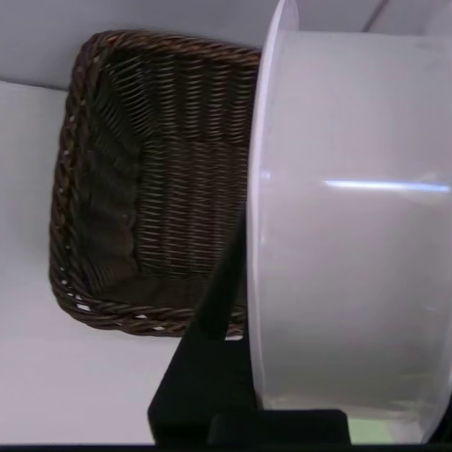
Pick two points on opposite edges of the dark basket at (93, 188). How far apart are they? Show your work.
Physical size ~ 20.1 cm
Edge pixels: (133, 334), (166, 33)
Size in the image = sqrt((166 - 133)**2 + (334 - 33)**2) = 303 px
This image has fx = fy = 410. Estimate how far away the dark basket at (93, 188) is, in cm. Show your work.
Distance from the camera = focal length * physical size / size in the image = 410 * 20.1 / 303 = 27.2 cm
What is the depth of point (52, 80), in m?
0.35
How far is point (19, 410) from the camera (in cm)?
29.5
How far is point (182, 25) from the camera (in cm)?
28.8
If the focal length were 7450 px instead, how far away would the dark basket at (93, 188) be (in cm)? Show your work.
Distance from the camera = focal length * physical size / size in the image = 7450 * 20.1 / 303 = 494.2 cm
